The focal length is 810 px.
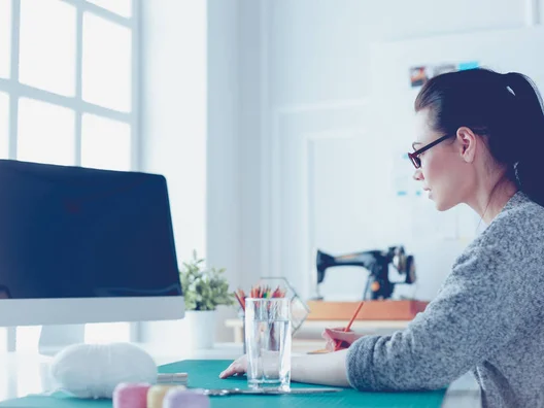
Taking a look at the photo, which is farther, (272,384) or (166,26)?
(166,26)

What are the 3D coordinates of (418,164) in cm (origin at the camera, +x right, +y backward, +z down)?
(27, -148, -7)

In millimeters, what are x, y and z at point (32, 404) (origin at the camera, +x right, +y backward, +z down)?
(-314, -1064, 263)

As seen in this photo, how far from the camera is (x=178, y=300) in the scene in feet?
6.53

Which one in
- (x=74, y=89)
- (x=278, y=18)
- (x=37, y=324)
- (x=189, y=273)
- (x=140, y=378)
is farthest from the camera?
(x=278, y=18)

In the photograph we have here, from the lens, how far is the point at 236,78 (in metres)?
3.90

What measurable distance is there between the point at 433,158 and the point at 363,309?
163 cm

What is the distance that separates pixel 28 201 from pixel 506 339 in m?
1.04

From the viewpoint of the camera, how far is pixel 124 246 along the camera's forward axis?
6.23 ft

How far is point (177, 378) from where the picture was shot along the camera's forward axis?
126 cm

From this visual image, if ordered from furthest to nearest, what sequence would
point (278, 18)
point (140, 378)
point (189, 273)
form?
point (278, 18), point (189, 273), point (140, 378)

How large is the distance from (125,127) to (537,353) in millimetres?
2638

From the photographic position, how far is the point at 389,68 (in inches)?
141

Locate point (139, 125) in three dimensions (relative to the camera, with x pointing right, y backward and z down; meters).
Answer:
(-0.60, -3.68, -0.36)

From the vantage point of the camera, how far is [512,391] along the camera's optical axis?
126cm

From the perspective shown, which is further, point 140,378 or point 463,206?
point 463,206

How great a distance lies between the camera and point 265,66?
3868 millimetres

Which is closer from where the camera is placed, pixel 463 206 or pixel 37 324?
pixel 37 324

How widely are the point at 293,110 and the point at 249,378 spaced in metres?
2.69

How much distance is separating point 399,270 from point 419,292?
1.14 ft

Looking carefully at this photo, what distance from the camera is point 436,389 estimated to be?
1186 mm

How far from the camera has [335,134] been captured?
3.71 m

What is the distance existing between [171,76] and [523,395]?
270 cm
